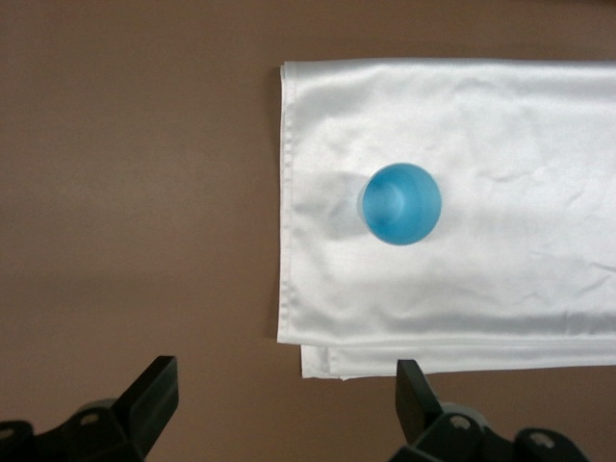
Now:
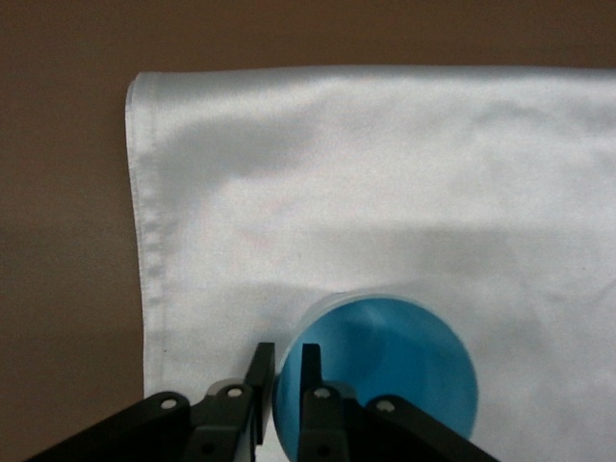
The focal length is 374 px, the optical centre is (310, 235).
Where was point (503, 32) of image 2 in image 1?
[475, 37]
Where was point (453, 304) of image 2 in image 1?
[438, 187]
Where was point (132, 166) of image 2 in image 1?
[283, 110]
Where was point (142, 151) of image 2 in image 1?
[289, 102]
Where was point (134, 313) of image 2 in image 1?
[275, 186]
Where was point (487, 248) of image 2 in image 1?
[458, 158]
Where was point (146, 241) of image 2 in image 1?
[285, 148]
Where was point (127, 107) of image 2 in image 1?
[282, 80]
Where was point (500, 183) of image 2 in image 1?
[467, 123]
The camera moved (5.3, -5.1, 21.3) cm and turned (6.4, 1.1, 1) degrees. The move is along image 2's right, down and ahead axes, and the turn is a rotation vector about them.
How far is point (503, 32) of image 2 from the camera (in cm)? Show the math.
Match in image 1: (475, 37)
Lens distortion: small
Without the rotation = (475, 37) rotated by (-6.4, -1.1, -1) degrees = (456, 86)
Disparity in y = 86 - 32 = 54 px
Pixels from centre = 86 - 235 = -149 px
Depth = (focal length · move down - pixels from centre · move ahead) / disparity = (374 · (-5.1) - (-149) · 21.3) / 54 = (-1907.4 - (-3173.7)) / 54 = 1266.3 / 54 = 23.4 cm
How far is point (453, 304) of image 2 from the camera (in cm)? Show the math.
Match in image 1: (438, 187)
Lens distortion: small
Without the rotation = (438, 187) rotated by (-6.4, -1.1, -1) degrees = (429, 227)
Disparity in y = 227 - 304 = -77 px
Pixels from centre = 227 - 235 = -8 px
Depth = (focal length · move down - pixels from centre · move ahead) / disparity = (374 · (-5.1) - (-8) · 21.3) / (-77) = (-1907.4 - (-170.4)) / (-77) = -1737 / (-77) = 22.6 cm
